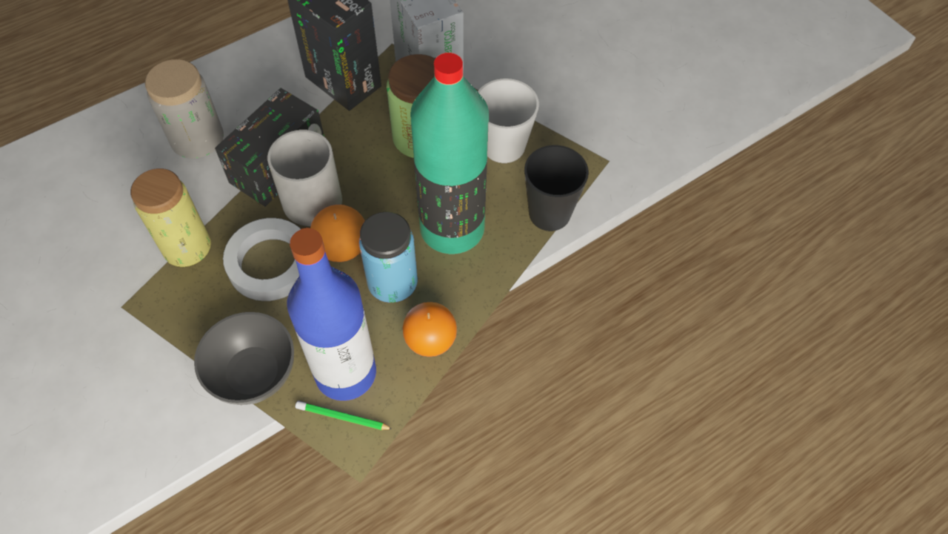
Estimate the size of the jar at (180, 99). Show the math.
Real size ~ 13.7 cm
Edges: (164, 62), (204, 156)
Size in pixels = sqrt((204 - 164)**2 + (156 - 62)**2) = 102 px
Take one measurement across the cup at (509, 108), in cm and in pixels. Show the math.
Real size ~ 11.0 cm
Edges: (505, 79), (517, 158)
Size in pixels = sqrt((517 - 505)**2 + (158 - 79)**2) = 80 px
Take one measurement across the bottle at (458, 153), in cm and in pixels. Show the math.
Real size ~ 8.4 cm
Edges: (413, 153), (486, 153)
Size in pixels = 486 - 413 = 73 px
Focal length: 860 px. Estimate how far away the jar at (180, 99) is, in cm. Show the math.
Distance from the camera = focal length * real size / size in pixels = 860 * 13.7 / 102 = 115.5 cm
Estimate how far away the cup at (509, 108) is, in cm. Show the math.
Distance from the camera = focal length * real size / size in pixels = 860 * 11.0 / 80 = 118.2 cm
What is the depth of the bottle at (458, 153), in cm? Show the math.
Distance from the camera = focal length * real size / size in pixels = 860 * 8.4 / 73 = 99.0 cm
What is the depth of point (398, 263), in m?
1.015
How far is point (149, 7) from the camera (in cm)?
267.6
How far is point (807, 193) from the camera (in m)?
2.343
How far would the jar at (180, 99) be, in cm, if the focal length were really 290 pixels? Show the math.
Distance from the camera = focal length * real size / size in pixels = 290 * 13.7 / 102 = 39.0 cm
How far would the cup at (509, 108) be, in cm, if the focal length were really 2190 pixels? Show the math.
Distance from the camera = focal length * real size / size in pixels = 2190 * 11.0 / 80 = 301.1 cm
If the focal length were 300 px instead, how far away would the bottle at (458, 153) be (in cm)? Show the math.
Distance from the camera = focal length * real size / size in pixels = 300 * 8.4 / 73 = 34.5 cm
